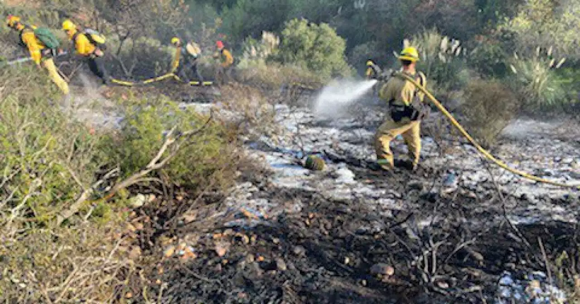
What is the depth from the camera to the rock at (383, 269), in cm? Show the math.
Edges: (370, 268), (394, 270)
Actual size across the view: about 16.2 cm
Size in pixels = sqrt((394 - 370)^2 + (270 - 268)^2) = 24 px
Focal length: about 410 px
Depth = focal length * actual size / size in pixels = 410 * 16.2 / 24 = 276.8 cm
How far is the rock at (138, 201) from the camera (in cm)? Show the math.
Edges: (129, 200), (145, 200)
Actual size across the view: about 12.4 cm
Size in pixels = 145 - 129 = 16 px
Depth = focal length * actual size / size in pixels = 410 * 12.4 / 16 = 317.8 cm
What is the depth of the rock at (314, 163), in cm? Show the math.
Edges: (304, 162), (325, 162)
Actual size across the view: about 23.9 cm
Size in pixels = 325 - 304 = 21 px
Depth = focal length * actual size / size in pixels = 410 * 23.9 / 21 = 466.6 cm
